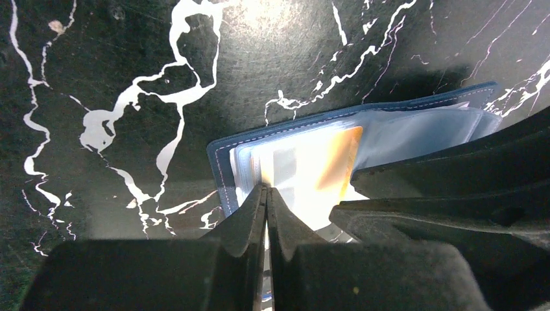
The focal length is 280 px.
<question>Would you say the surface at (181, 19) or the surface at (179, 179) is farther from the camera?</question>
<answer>the surface at (179, 179)</answer>
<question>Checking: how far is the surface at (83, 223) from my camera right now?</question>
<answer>137mm</answer>
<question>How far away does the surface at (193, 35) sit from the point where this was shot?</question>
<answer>88mm</answer>
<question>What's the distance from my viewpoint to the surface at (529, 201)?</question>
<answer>89mm</answer>
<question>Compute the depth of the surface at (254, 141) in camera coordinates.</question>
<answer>129mm</answer>
